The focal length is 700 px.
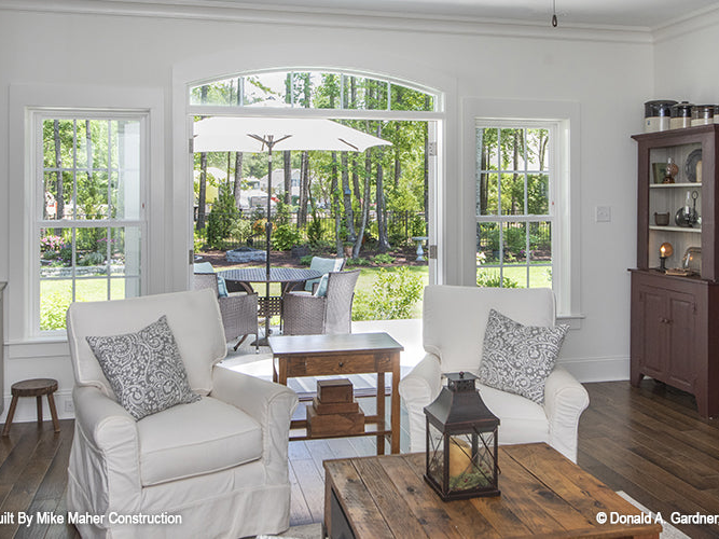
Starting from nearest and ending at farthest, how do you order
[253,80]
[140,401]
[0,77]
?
[140,401] < [0,77] < [253,80]

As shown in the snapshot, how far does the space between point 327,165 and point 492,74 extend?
17.8 ft

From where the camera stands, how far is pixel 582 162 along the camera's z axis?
545 cm

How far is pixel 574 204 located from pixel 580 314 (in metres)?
0.86

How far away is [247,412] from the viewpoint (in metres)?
3.03

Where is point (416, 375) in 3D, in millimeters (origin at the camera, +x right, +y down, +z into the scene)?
(275, 511, 3358)

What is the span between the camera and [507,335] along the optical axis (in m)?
3.57

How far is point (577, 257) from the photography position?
5.47 m

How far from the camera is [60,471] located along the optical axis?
3634 millimetres

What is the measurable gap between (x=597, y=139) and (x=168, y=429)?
4.12 meters

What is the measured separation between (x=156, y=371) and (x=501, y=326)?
1738 mm

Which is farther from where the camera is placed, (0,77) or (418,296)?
(418,296)

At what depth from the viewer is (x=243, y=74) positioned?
4.82m

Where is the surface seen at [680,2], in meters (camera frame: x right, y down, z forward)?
(2.23, -1.85, 4.86)

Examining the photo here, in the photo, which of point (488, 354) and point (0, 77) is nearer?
point (488, 354)

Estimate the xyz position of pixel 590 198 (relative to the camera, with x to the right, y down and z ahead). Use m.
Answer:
(1.81, -0.55, 5.49)

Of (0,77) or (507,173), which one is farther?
(507,173)

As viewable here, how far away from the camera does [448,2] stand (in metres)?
4.77

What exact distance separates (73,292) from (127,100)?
4.43ft

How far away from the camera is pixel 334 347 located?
3524mm

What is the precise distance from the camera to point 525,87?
17.5ft

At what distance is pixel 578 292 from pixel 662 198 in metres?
0.99

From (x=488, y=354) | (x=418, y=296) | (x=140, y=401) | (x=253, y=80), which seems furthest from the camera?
(x=418, y=296)
